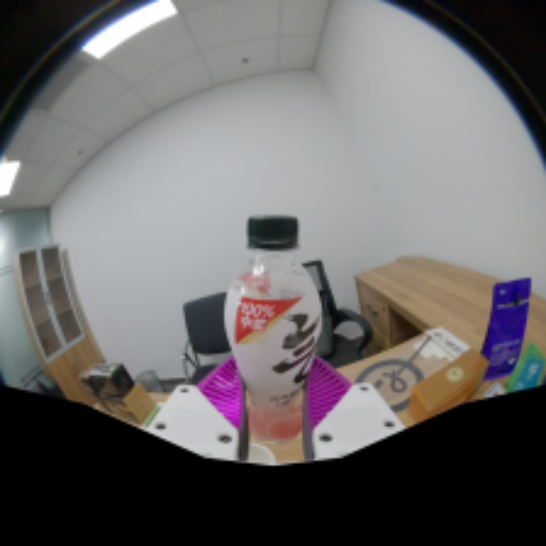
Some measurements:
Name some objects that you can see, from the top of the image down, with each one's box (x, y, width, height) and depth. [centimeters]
wooden desk: [356, 256, 190, 97], 69.1 cm
black office chair: [302, 261, 71, 107], 101.3 cm
wooden cabinet: [356, 273, 66, 80], 79.7 cm
black office chair: [183, 292, 49, 93], 133.5 cm

